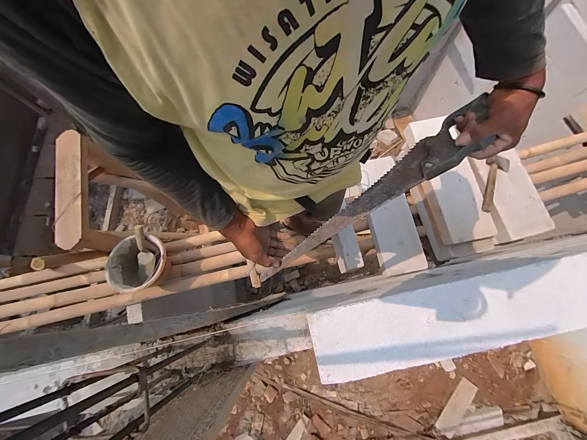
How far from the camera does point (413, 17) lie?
0.568 ft

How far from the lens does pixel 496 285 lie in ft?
0.90

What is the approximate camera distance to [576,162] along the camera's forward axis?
158.8 centimetres

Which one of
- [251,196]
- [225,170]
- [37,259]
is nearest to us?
[225,170]

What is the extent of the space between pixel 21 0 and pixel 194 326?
13.43 inches

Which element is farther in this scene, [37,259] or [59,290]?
[59,290]

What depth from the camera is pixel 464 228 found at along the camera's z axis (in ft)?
3.61

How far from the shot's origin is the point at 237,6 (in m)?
0.13

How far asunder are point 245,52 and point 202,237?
1.34m

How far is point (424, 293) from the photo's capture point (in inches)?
10.87

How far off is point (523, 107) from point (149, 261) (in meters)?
1.42

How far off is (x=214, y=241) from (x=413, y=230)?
105.9 cm

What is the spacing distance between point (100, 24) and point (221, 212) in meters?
0.33

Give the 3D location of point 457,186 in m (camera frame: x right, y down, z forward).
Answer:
(0.754, -0.153, 1.146)

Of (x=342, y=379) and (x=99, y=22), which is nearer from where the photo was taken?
(x=99, y=22)

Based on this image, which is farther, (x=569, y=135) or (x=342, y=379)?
(x=569, y=135)

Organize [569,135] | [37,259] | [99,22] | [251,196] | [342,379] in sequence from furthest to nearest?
[569,135]
[37,259]
[251,196]
[342,379]
[99,22]

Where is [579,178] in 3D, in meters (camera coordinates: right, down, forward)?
(1.775, -0.260, 1.547)

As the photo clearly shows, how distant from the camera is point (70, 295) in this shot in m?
1.30

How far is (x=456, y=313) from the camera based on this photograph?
0.27 meters

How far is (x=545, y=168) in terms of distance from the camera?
166.4 cm

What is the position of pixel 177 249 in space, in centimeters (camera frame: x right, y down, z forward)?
(-64.9, 16.8, 140.0)

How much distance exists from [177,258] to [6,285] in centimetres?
89.1
